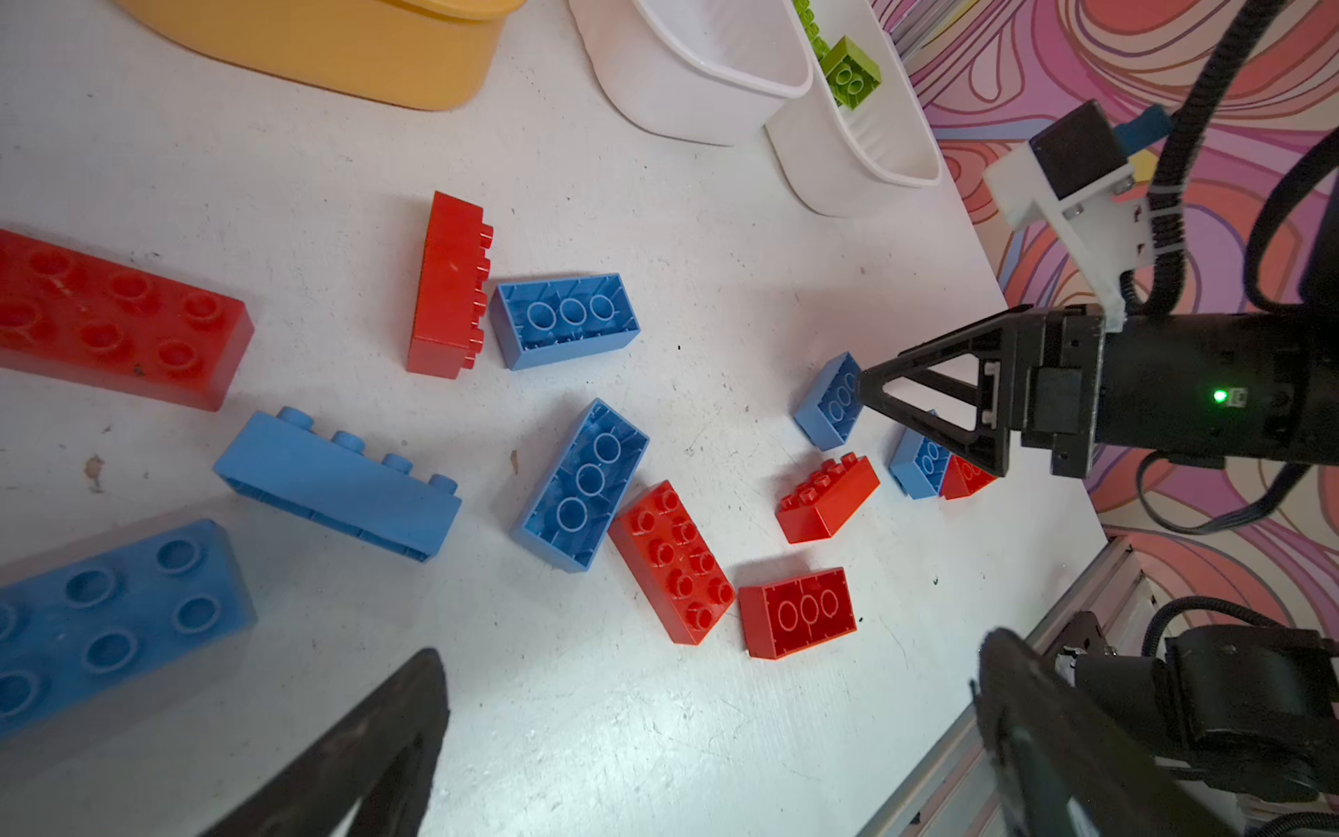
The side of the image the red lego located at (x=141, y=350) must move toward to reach the blue lego located at (x=560, y=530) is the right.
In this photo, the way the blue lego located at (x=560, y=530) must go, left or right, to reach the blue brick located at (x=281, y=466) is left.
In this shot, the vertical image direction of the blue lego located at (x=560, y=530) with respect to the red lego located at (x=141, y=350) is down.
